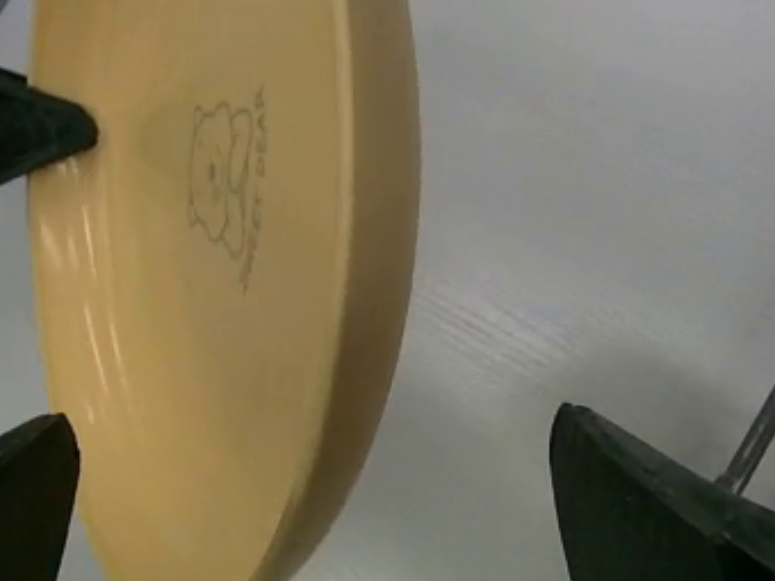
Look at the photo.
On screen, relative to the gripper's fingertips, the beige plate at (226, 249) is higher.
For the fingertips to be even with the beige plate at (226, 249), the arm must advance 6 centimetres.
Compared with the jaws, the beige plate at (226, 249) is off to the left.
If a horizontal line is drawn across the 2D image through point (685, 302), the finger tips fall below it.
